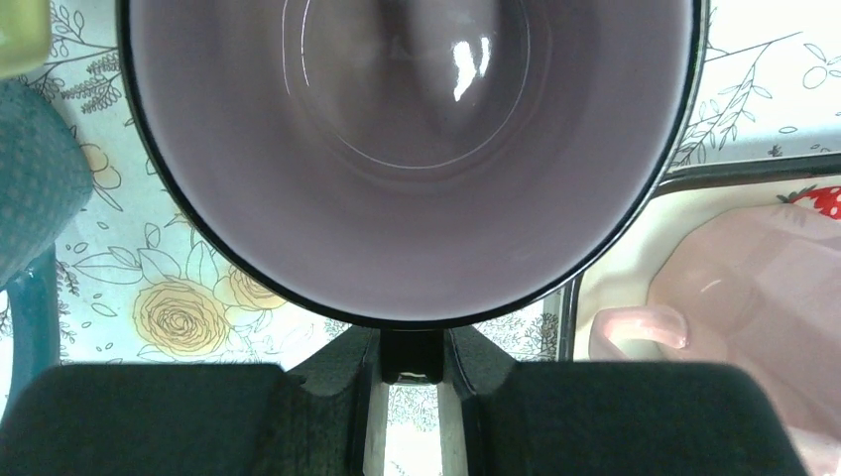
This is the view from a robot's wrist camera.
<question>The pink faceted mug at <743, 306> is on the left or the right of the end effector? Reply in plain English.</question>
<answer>The lateral correction needed for the pink faceted mug at <743, 306> is to the right.</answer>
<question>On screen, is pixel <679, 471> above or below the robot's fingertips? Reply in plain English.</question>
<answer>Pixel <679, 471> appears below the robot's fingertips in the camera image.</answer>
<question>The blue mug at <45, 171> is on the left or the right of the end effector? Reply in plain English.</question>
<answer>The lateral correction needed for the blue mug at <45, 171> is to the left.</answer>
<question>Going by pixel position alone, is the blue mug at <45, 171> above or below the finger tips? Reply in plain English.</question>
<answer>In the image, the blue mug at <45, 171> is above the finger tips.</answer>
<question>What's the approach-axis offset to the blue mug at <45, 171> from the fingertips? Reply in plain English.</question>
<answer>The approach-axis offset between the TCP and the blue mug at <45, 171> is 0.018 metres.</answer>
